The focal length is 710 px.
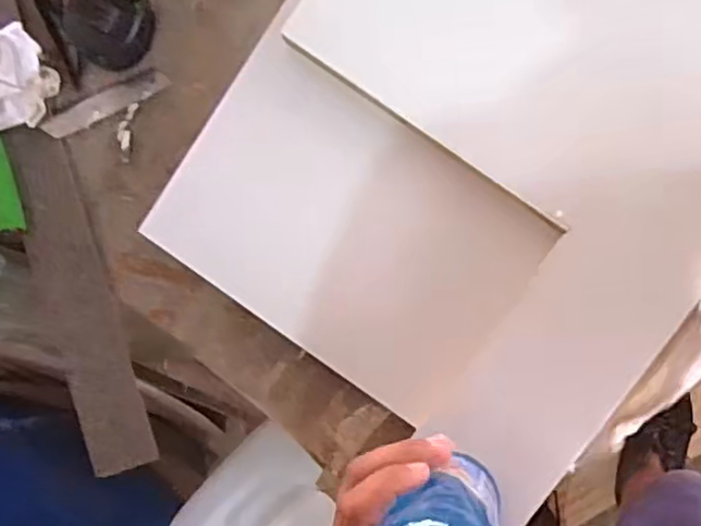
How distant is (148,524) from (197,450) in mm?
168

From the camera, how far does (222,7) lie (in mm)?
576

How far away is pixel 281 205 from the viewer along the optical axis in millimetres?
507

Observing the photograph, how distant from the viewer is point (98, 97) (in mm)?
574

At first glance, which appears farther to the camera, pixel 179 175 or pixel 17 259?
pixel 17 259

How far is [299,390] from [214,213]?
14.0 cm

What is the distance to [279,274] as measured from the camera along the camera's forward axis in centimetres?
50.6

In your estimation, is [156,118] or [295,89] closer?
[295,89]

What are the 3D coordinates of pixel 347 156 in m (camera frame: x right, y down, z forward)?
(-0.002, -0.071, 0.501)

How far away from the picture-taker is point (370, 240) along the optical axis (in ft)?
1.654

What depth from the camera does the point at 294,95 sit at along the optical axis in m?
0.514

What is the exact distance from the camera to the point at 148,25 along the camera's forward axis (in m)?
0.570

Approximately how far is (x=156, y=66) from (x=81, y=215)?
127 millimetres

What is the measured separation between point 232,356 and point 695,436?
0.936 metres

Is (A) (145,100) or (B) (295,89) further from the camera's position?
(A) (145,100)

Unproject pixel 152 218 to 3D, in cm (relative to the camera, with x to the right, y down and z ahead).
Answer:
(-14.3, -3.0, 52.4)

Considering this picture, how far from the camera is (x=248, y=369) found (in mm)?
519

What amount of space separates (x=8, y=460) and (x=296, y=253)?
741 millimetres

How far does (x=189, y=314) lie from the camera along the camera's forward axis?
538 mm

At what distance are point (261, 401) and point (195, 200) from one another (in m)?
0.151

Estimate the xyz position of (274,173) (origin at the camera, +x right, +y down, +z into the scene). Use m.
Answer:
(-0.053, -0.060, 0.511)
